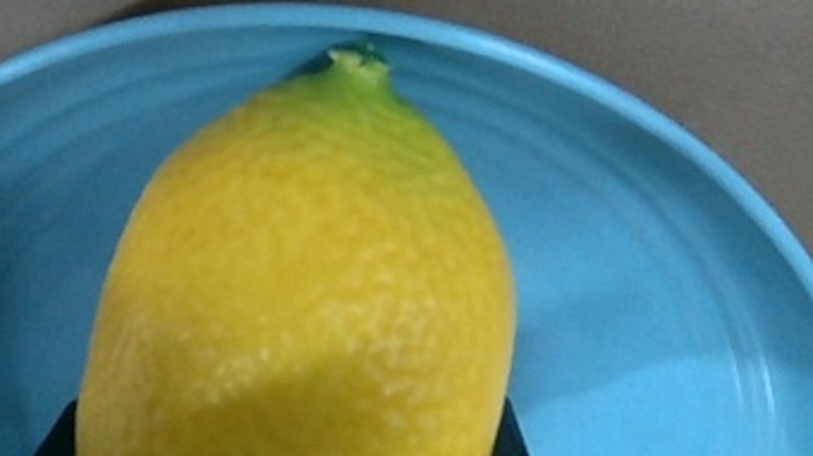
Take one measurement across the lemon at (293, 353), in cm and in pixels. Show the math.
Actual span ≈ 5.6 cm
Opposite edges: (101, 306), (500, 405)
Apparent span = √((500 − 101)² + (405 − 306)²) = 411 px
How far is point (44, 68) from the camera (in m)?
0.138
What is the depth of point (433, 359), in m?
0.118
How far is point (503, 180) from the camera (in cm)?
15.4
